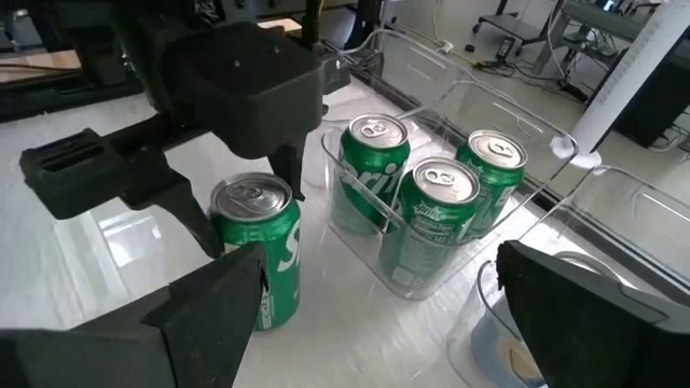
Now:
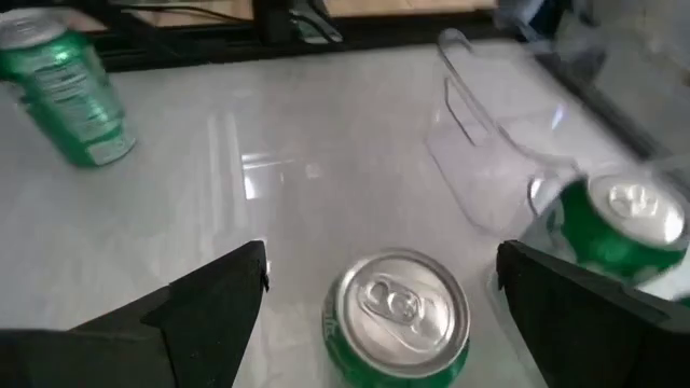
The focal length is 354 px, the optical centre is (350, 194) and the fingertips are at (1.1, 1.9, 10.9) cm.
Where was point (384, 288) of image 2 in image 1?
[242, 188]
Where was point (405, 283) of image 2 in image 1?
[255, 190]
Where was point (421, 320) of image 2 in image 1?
[261, 200]
